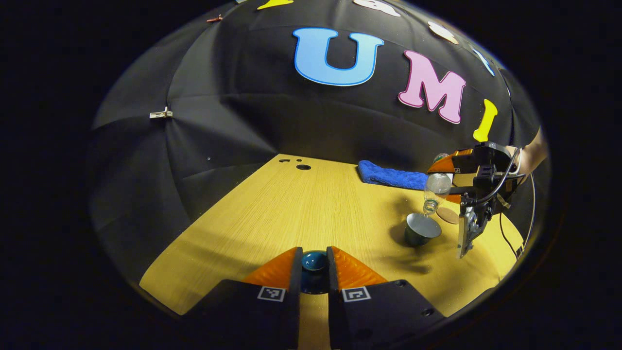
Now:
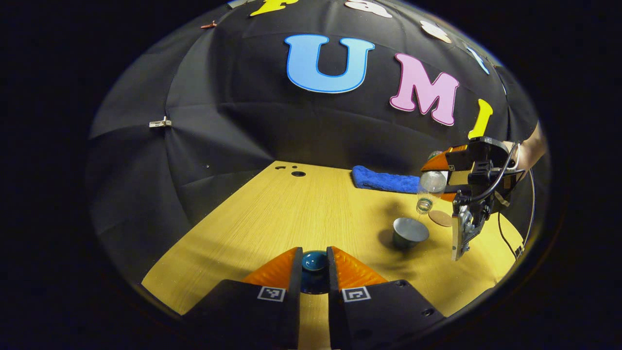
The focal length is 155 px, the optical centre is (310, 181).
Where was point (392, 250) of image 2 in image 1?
[404, 246]
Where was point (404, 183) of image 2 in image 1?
[410, 179]
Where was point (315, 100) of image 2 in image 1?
[323, 93]
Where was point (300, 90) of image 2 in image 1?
[308, 82]
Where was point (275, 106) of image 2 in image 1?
[281, 98]
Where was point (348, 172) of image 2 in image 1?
[353, 166]
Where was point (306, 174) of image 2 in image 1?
[312, 167]
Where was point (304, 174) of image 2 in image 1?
[309, 167]
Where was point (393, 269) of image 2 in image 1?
[406, 266]
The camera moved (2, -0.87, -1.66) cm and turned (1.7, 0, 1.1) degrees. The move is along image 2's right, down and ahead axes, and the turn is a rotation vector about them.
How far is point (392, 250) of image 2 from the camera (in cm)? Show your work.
Match in image 1: (404, 246)
Lens distortion: too large to triangulate
Estimated depth ≈ 23.6 cm
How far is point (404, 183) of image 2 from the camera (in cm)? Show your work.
Match in image 1: (410, 179)
Lens distortion: too large to triangulate
Estimated depth ≈ 54.0 cm
